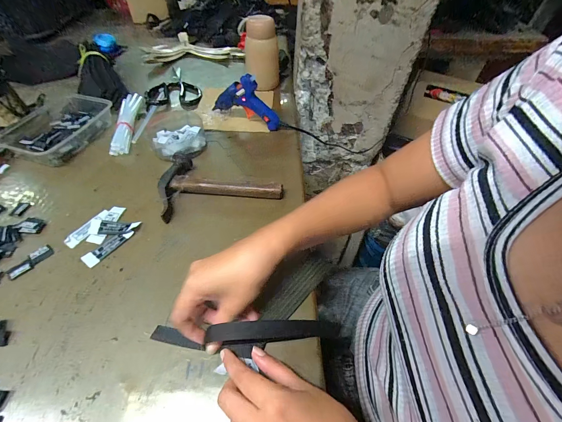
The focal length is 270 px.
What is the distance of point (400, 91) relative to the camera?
0.527 metres

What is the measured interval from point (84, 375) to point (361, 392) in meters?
0.289

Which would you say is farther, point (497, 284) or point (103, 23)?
point (103, 23)

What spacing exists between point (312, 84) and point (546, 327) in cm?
53.4

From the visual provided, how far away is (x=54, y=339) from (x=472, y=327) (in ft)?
1.249

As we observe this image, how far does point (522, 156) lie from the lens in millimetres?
172

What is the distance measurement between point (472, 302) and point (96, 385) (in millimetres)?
331

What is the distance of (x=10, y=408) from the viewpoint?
0.800ft

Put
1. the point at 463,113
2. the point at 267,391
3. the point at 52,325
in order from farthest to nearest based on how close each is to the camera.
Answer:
the point at 52,325
the point at 463,113
the point at 267,391

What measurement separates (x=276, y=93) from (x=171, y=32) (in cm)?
58.2

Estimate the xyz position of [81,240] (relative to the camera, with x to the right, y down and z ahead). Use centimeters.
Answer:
(-26.8, 4.0, 35.7)

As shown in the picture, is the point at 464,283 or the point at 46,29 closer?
the point at 464,283

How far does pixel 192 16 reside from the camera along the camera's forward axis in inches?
33.28

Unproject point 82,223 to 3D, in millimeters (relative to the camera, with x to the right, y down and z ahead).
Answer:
(-283, 18, 379)

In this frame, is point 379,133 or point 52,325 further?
point 379,133

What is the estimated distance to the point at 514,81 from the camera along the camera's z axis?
0.205m

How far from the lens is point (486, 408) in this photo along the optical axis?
143 millimetres

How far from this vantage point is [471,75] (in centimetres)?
89.1

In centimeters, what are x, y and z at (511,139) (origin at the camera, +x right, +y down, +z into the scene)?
(15.7, -4.9, 18.1)

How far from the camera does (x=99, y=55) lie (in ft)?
2.095

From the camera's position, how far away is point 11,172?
0.443m

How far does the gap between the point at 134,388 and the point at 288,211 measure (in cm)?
28.1

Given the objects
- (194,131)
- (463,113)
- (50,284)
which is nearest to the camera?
(463,113)
